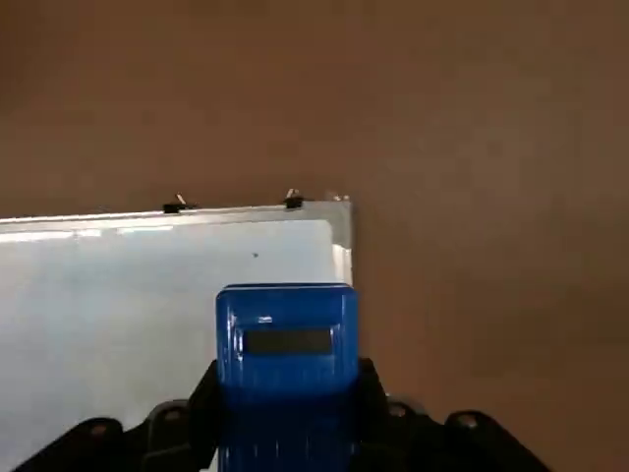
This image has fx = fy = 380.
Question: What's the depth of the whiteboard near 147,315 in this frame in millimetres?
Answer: 380 mm or so.

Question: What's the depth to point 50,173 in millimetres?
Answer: Somewhere near 381 mm.

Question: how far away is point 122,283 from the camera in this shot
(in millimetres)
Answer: 378 mm or so.

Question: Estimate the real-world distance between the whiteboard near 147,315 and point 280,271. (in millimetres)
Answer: Close to 141 mm.

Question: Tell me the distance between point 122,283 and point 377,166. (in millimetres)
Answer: Looks like 280 mm.

